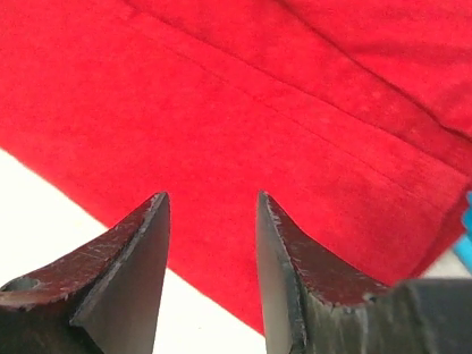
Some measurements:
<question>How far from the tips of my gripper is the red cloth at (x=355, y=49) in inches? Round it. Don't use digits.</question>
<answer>five inches</answer>
